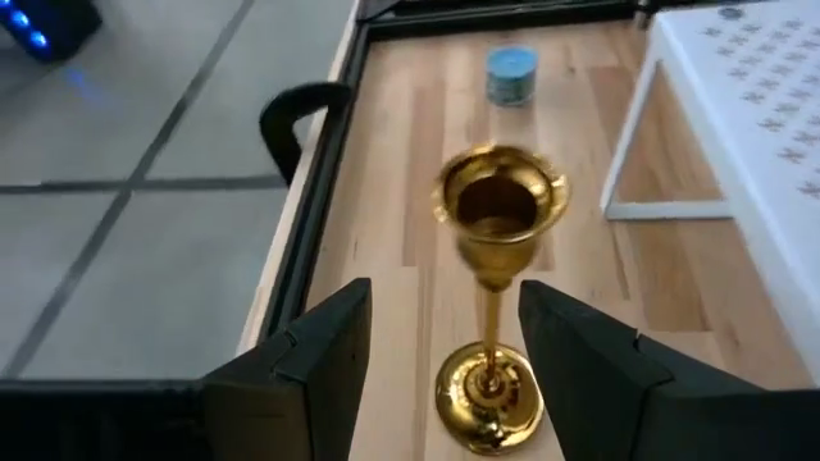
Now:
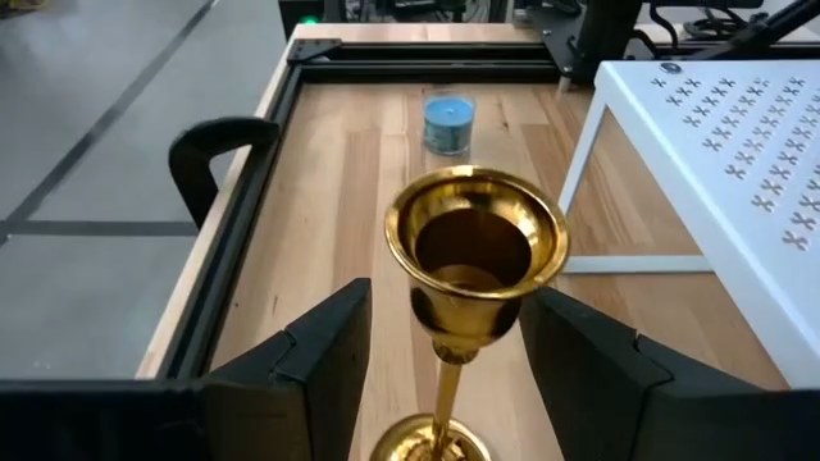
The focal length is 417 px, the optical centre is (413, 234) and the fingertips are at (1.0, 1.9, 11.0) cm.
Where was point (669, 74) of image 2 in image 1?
[727, 21]
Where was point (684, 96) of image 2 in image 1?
[737, 45]
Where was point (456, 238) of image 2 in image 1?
[486, 199]
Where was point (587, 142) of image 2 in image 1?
[642, 92]
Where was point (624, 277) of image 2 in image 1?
[686, 223]
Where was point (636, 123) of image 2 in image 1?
[681, 77]
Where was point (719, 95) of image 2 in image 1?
[778, 41]
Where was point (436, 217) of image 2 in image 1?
[470, 184]
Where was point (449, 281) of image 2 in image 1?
[482, 231]
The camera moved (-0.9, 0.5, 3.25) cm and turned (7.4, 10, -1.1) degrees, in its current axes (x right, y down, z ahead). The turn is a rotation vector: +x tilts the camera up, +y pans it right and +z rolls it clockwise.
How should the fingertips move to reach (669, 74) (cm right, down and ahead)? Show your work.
Same point in image 1: (727, 21)
Lens distortion: small
Corrected for the turn = (727, 21) rotated by (-7.4, -10, 1.1) degrees = (616, 107)
Shift in x = 616 - 669 = -53 px
Pixels from centre = 616 - 413 = 203 px
Depth = (focal length * move right - pixels from centre * move ahead) / shift = (417 * (-0.9) - 203 * 3.25) / (-53) = (-375.3 - 659.75) / (-53) = -1035.05 / (-53) = 19.5 cm
Right of the camera ≈ 12.1 cm
Down from the camera ≈ -7.6 cm
Offset = (right, down, depth) - fingertips = (12.1, -7.6, 19.5) - (1.0, 1.9, 11.0) = (11.1, -9.5, 8.5) cm
Between the fingers? no
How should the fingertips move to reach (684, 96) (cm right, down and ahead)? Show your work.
Same point in image 1: (737, 45)
Lens distortion: small
Corrected for the turn = (737, 45) rotated by (-7.4, -10, 1.1) degrees = (625, 127)
Shift in x = 625 - 684 = -59 px
Pixels from centre = 625 - 413 = 212 px
Depth = (focal length * move right - pixels from centre * move ahead) / shift = (417 * (-0.9) - 212 * 3.25) / (-59) = (-375.3 - 689) / (-59) = -1064.3 / (-59) = 18.0 cm
Right of the camera ≈ 11.9 cm
Down from the camera ≈ -6.0 cm
Offset = (right, down, depth) - fingertips = (11.9, -6.0, 18.0) - (1.0, 1.9, 11.0) = (10.9, -7.9, 7.0) cm
Between the fingers? no
